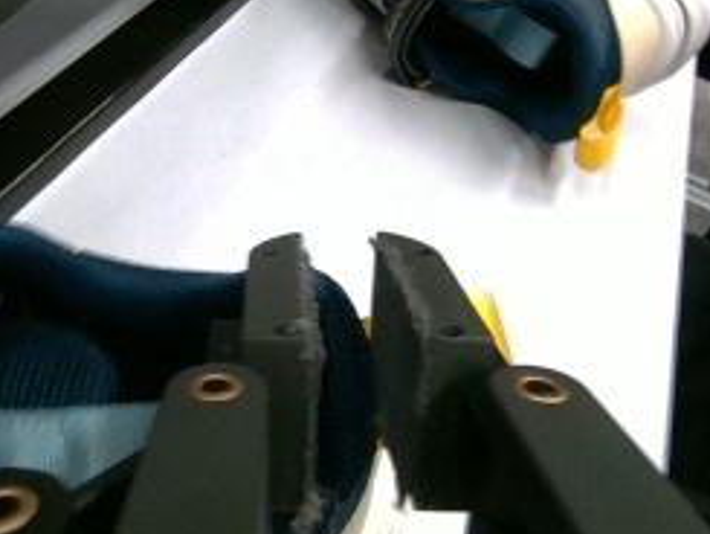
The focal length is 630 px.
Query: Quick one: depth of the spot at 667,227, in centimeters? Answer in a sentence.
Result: The spot at 667,227 appears at a camera distance of 30.9cm.
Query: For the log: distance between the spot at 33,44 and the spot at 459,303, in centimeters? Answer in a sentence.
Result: The distance from the spot at 33,44 to the spot at 459,303 is 27.0cm.
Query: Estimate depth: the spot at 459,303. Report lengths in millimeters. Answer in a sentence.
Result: In camera coordinates, the spot at 459,303 has a depth of 92mm.
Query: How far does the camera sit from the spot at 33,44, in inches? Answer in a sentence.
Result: Relative to the camera, the spot at 33,44 sits at a depth of 10.8in.
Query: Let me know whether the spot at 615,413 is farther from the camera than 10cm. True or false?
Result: true
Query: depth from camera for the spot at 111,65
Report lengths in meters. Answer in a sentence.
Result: The spot at 111,65 has a depth from the camera of 0.266m.
